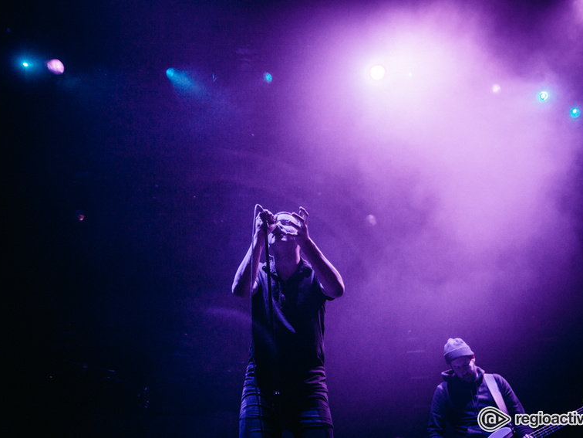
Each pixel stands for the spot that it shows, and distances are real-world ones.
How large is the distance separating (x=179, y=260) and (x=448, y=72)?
4.76 meters

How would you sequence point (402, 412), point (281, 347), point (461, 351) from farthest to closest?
point (402, 412)
point (461, 351)
point (281, 347)

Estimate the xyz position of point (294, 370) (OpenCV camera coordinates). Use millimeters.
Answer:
(21, 889, 1925)

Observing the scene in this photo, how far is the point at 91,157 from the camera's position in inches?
186

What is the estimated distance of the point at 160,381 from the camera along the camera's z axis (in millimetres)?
4204

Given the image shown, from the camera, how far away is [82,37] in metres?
4.24

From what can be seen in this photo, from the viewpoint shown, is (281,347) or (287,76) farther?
(287,76)

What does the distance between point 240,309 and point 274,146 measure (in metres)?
2.45

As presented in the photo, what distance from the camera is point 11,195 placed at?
4.47 meters

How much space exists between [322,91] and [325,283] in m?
3.44

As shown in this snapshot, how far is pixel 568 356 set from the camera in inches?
192

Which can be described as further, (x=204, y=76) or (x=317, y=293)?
(x=204, y=76)

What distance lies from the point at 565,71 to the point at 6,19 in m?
7.67

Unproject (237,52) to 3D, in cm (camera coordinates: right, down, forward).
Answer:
(-73, -227, 447)

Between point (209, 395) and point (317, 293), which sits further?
point (209, 395)

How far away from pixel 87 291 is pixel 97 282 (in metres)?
0.16

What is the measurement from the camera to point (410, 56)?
4629 mm

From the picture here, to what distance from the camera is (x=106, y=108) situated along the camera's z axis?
4.62m

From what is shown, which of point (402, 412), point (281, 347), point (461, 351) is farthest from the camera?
point (402, 412)

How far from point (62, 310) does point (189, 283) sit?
1.64 m

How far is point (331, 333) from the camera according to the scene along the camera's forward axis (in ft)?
16.0

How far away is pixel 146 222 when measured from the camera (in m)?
4.79

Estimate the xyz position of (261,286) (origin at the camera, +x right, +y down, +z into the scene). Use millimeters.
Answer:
(-204, 466, 2249)
